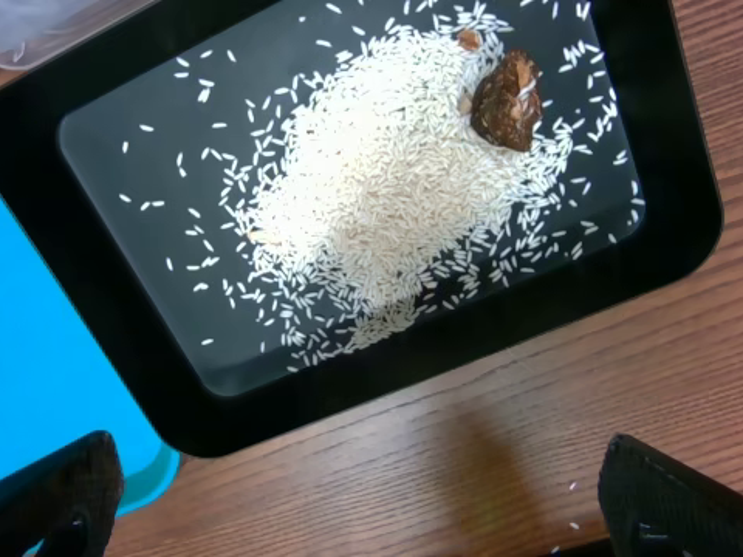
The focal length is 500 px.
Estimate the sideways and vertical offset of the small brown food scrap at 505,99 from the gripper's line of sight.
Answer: Right 58 millimeters and up 52 millimeters.
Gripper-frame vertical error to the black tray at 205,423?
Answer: Down 108 millimeters.
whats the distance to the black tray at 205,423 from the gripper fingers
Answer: About 191 millimeters.
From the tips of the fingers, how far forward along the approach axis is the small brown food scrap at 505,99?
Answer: About 139 millimeters.
